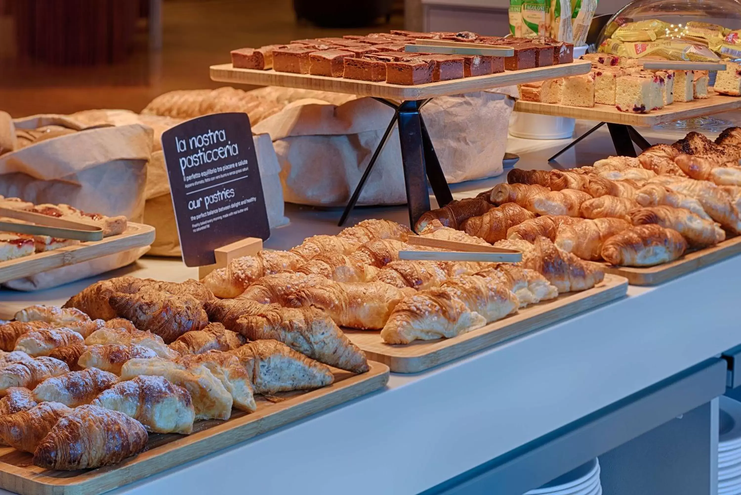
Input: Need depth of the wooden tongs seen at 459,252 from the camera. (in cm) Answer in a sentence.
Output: In camera coordinates, the wooden tongs seen at 459,252 has a depth of 165.1 centimeters.
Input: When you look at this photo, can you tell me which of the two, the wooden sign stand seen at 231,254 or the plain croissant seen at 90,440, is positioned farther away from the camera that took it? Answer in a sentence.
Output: Of the wooden sign stand seen at 231,254 and the plain croissant seen at 90,440, the more distant from the viewpoint is the wooden sign stand.
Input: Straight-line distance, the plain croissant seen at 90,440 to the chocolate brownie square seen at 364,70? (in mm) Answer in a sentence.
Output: The 3D distance between the plain croissant seen at 90,440 and the chocolate brownie square seen at 364,70 comes to 919 millimeters.
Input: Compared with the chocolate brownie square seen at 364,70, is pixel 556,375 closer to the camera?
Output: Yes.
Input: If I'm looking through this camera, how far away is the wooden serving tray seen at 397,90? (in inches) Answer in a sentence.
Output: The distance between the lens and the wooden serving tray seen at 397,90 is 78.5 inches.
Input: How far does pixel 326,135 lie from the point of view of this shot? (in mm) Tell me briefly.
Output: In camera coordinates, pixel 326,135 has a depth of 2334 millimeters.
